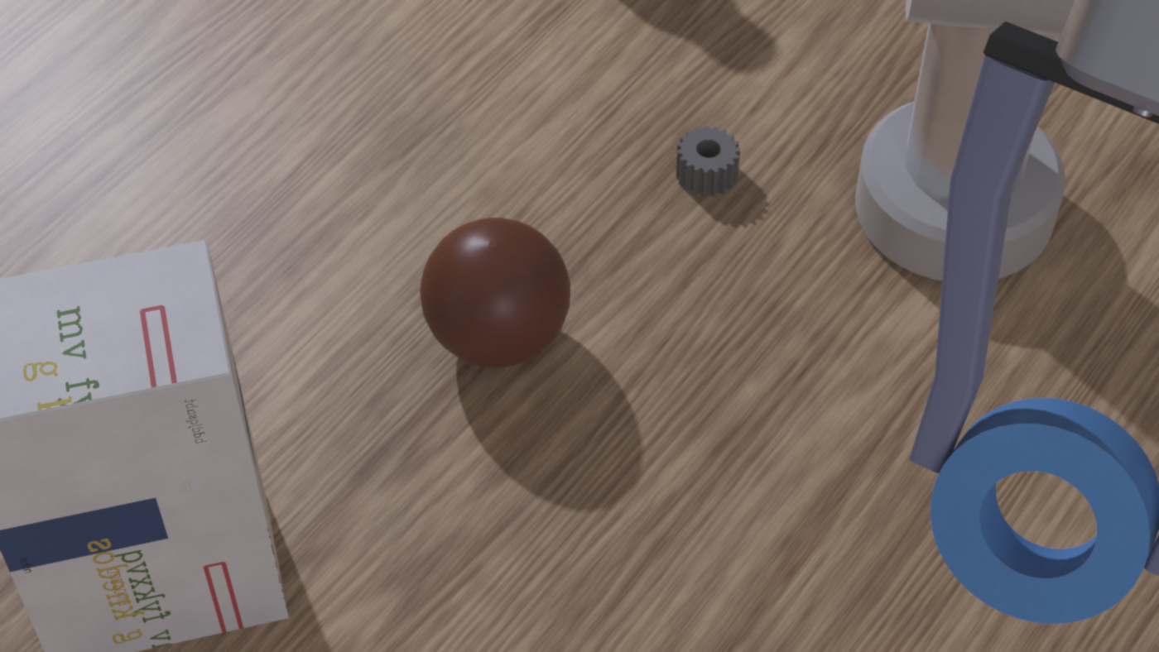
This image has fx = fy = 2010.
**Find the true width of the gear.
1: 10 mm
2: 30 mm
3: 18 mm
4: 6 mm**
2

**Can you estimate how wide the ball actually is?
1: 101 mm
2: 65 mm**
2

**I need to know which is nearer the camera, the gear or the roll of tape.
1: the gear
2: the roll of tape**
2

